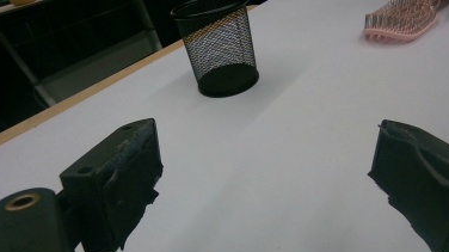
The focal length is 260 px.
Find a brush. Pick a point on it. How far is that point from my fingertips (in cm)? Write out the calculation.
Where the fingertips would meet: at (260, 131), depth ≈ 10.8 cm
Brush: at (402, 17), depth ≈ 35.0 cm
Forward = object depth - fingertip depth = 35.0 - 10.8 = 24.2 cm
Right of the fingertips ≈ 20.4 cm
Down from the fingertips ≈ -16.7 cm
Straight-line distance = √(forward² + right² + down²) = √(24.2² + 20.4² + (-16.7)²) = 35.8 cm
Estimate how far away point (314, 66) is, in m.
0.344
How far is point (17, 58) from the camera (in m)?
1.267
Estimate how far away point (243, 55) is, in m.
0.303
